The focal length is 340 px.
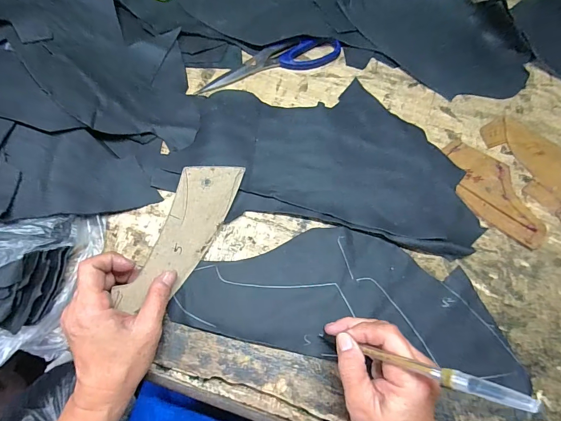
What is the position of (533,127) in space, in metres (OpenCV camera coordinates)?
(0.297, -0.096, 0.419)

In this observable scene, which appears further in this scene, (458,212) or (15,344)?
(458,212)

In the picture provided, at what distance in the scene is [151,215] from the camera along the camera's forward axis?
340 millimetres

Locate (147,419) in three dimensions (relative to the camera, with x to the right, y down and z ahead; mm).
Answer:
(-141, 221, 343)

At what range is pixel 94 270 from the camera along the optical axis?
0.816ft

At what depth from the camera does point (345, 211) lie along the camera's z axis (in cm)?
34.8

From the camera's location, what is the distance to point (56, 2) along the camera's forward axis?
363mm

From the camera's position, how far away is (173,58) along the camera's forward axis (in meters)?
0.41

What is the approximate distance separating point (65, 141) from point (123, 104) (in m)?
0.07

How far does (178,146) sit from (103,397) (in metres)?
0.24

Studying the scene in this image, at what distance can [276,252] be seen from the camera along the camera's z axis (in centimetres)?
33.7

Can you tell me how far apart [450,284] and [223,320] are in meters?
0.22

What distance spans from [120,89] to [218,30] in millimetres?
148

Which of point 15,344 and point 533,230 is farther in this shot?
point 533,230

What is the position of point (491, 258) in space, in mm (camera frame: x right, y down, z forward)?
(212, 49, 351)

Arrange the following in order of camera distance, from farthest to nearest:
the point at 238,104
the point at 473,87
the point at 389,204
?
the point at 473,87
the point at 238,104
the point at 389,204

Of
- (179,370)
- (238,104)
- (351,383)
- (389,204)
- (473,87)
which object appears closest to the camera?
(351,383)

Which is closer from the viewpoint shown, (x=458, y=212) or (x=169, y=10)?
(x=458, y=212)

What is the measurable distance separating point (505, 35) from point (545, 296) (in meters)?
0.32

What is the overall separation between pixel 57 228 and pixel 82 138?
0.10 metres

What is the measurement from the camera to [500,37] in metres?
0.45

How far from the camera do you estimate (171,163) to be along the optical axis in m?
0.36

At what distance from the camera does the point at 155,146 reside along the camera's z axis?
36.7cm
